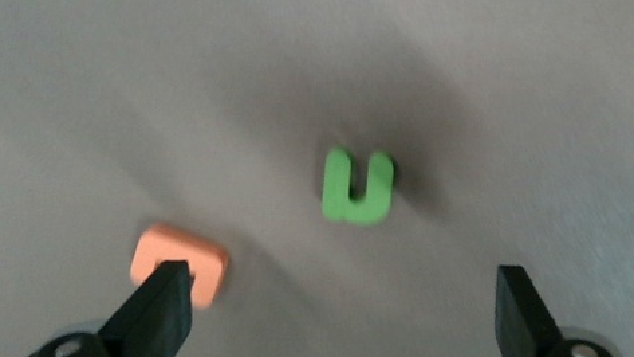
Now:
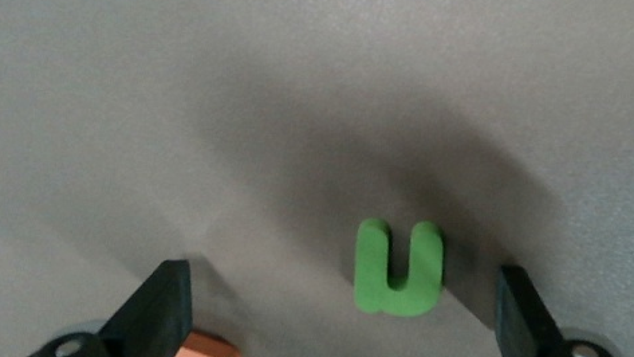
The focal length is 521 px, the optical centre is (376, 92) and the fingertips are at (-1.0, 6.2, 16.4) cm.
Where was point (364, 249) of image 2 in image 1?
[331, 171]
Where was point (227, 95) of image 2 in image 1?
[226, 43]
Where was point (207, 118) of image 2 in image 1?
[209, 61]
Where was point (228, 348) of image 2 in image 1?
[218, 247]
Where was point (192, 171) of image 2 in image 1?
[193, 102]
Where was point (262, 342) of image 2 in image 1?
[244, 248]
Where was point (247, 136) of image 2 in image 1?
[241, 76]
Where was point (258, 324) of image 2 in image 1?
[242, 233]
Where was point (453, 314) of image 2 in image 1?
[400, 224]
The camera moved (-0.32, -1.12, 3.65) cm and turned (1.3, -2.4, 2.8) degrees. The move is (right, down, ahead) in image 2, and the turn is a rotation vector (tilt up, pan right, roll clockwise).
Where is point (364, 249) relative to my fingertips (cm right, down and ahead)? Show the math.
Same point in image 1: (331, 171)
Lens distortion: small
Corrected for the turn = (331, 171) rotated by (-1.3, 2.4, -2.8) degrees = (357, 184)
Disparity in y = 184 - 249 = -65 px
Pixels from centre = 184 - 92 = 92 px
Depth = (focal length * move down - pixels from centre * move ahead) / disparity = (521 * (-1.12) - 92 * 3.65) / (-65) = (-583.52 - 335.8) / (-65) = -919.32 / (-65) = 14.1 cm
Right of the camera = (x - centre x) * depth / focal length = (364 - 376) * 14.1 / 521 = -0.3 cm
Down from the camera = (y - centre y) * depth / focal length = (249 - 92) * 14.1 / 521 = 4.2 cm
From the fingertips = (right, down, depth) - fingertips = (-0.3, 4.2, 14.1) - (-1.0, 6.2, 16.4) = (0.7, -2.0, -2.3) cm
Would closing now pinch that exact spot? no
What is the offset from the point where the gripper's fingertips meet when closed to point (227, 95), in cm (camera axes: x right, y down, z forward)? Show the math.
Same point in image 1: (226, 43)
Lens distortion: small
Corrected for the turn = (226, 43) rotated by (-1.3, 2.4, -2.8) degrees = (248, 62)
Disparity in y = 62 - 95 = -33 px
Pixels from centre = 62 - 92 = -30 px
Depth = (focal length * move down - pixels from centre * move ahead) / disparity = (521 * (-1.12) - (-30) * 3.65) / (-33) = (-583.52 - (-109.5)) / (-33) = -474.02 / (-33) = 14.4 cm
Right of the camera = (x - centre x) * depth / focal length = (227 - 376) * 14.4 / 521 = -4.1 cm
Down from the camera = (y - centre y) * depth / focal length = (95 - 92) * 14.4 / 521 = 0.1 cm
From the fingertips = (right, down, depth) - fingertips = (-4.1, 0.1, 14.4) - (-1.0, 6.2, 16.4) = (-3.1, -6.1, -2.0) cm
Would closing now pinch that exact spot? no
